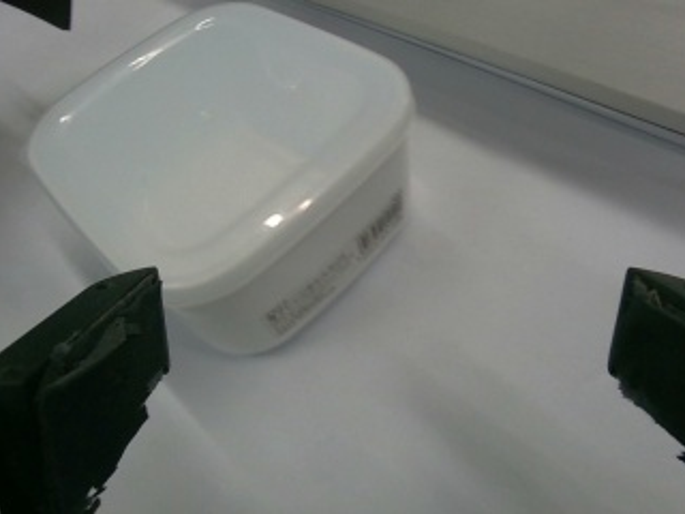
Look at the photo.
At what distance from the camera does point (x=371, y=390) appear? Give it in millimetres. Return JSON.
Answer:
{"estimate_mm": 167}
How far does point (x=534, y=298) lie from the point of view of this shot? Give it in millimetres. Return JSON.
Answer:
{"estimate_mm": 173}
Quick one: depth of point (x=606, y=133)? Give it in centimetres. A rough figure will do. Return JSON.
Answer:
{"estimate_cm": 21}
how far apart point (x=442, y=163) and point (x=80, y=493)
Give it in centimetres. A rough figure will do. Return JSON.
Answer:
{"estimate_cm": 19}
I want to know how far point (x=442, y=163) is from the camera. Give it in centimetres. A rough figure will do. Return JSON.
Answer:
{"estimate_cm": 22}
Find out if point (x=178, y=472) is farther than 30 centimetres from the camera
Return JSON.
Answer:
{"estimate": false}
